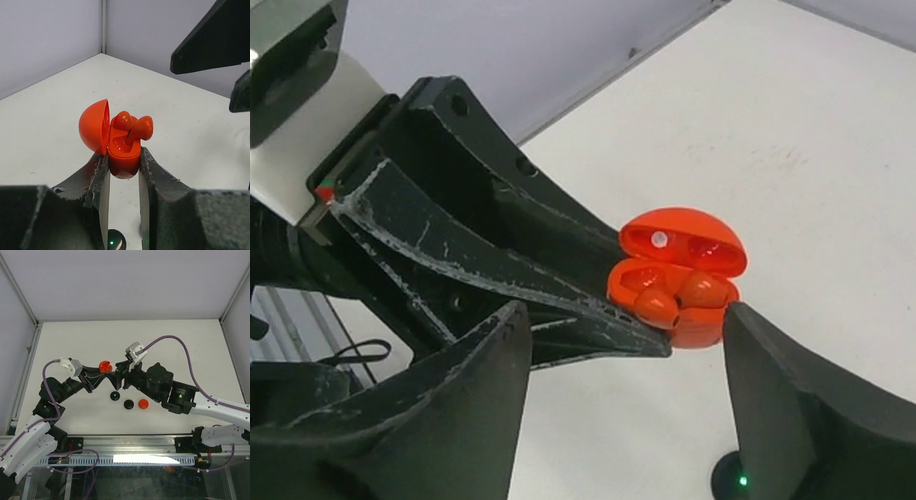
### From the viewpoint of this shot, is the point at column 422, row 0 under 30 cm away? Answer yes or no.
no

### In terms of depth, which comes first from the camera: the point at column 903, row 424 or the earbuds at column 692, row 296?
The point at column 903, row 424 sits closer.

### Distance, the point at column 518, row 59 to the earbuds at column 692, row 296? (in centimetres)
Roughly 61.9 cm in a straight line.

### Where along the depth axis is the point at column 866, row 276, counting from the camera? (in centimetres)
48.9 cm.

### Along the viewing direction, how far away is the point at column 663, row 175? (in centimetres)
It's about 62.3 cm away.

